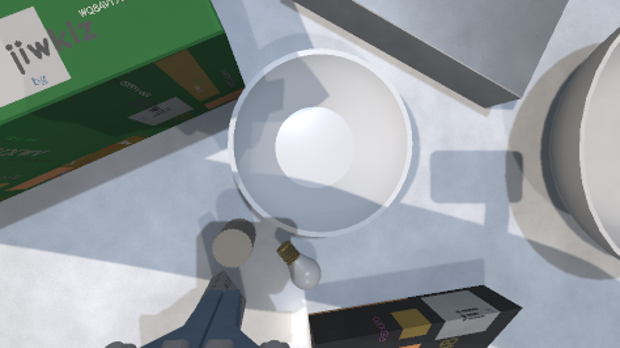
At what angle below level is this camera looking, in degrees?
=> 81 deg
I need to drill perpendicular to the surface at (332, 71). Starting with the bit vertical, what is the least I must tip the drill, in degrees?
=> 51 deg
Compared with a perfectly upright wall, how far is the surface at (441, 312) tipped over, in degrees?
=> 0 deg
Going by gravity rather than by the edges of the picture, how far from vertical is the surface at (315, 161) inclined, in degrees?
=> 90 deg
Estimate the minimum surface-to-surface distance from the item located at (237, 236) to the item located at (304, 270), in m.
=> 0.016 metres
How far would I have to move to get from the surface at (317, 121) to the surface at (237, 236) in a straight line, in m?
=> 0.095 metres
